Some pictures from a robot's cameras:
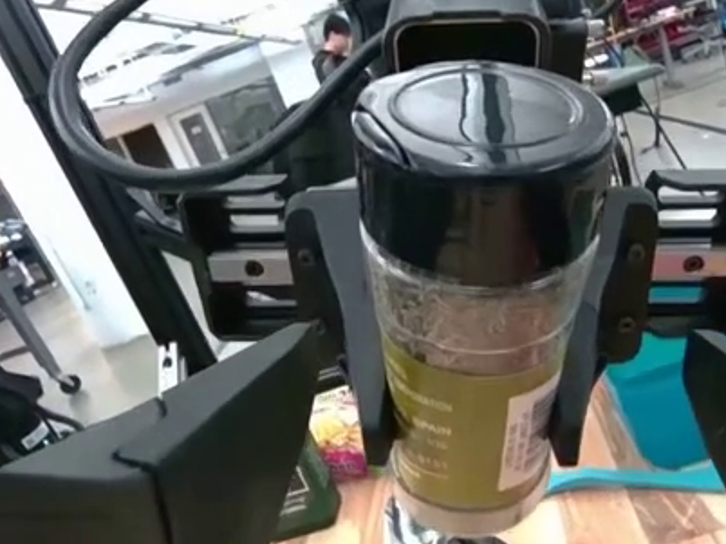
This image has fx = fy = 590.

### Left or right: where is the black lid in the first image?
right

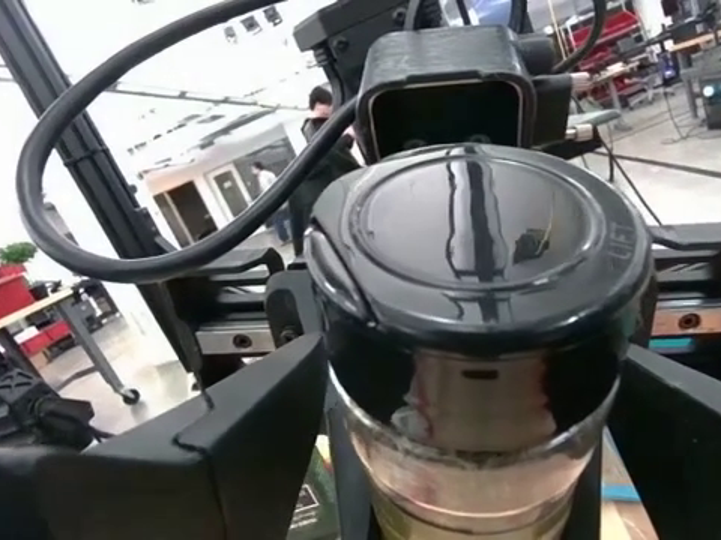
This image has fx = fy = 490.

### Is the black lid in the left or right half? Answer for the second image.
right

